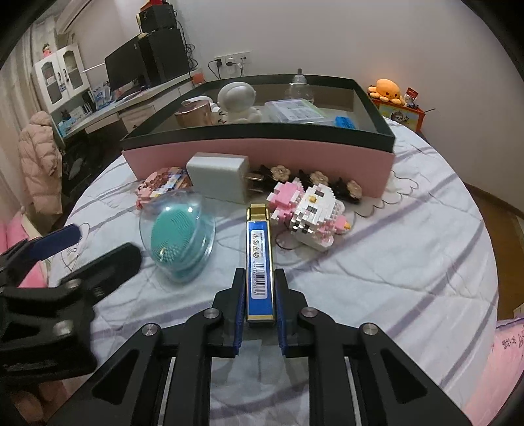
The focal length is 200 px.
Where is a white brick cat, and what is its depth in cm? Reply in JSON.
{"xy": [311, 213], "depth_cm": 12.1}
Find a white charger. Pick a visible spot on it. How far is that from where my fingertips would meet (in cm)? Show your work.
Where the fingertips would meet: at (259, 280), depth: about 12.9 cm
White charger: at (218, 179), depth: about 15.7 cm
Forward = object depth - fingertip depth = 15.7 - 12.9 = 2.8 cm
Right of the fingertips: about -3.3 cm
Down from the fingertips: about -7.3 cm
Straight-line distance = sqrt(forward^2 + right^2 + down^2) = sqrt(2.8^2 + (-3.3)^2 + (-7.3)^2) = 8.5 cm
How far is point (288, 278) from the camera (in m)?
0.122
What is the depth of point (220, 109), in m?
0.253
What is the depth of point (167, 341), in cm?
6.2
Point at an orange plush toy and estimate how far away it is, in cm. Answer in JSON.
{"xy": [388, 88], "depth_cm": 69.6}
